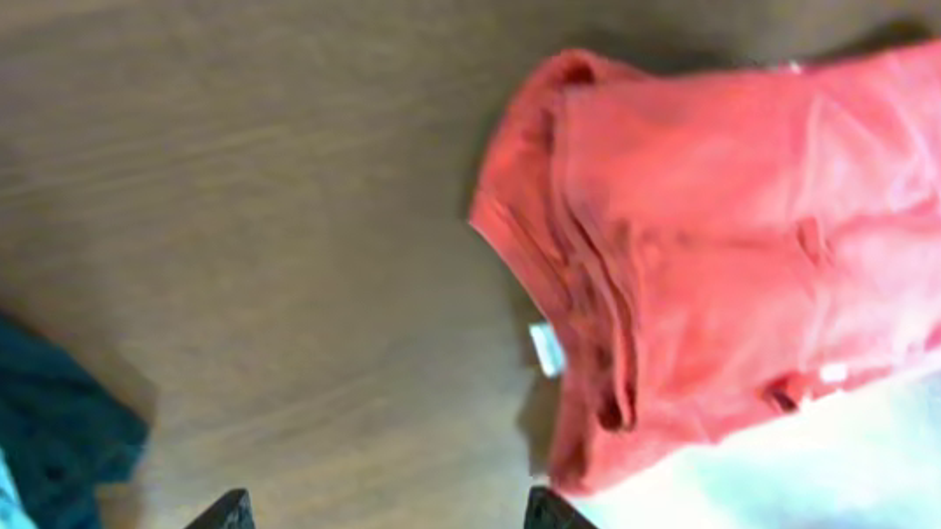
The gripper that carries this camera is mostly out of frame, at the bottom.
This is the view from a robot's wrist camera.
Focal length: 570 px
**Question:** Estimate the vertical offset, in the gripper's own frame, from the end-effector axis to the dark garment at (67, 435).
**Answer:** Move 115 mm down.

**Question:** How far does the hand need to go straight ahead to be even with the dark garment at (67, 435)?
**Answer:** 169 mm in the pointing direction.

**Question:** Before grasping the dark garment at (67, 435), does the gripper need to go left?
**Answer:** Yes.

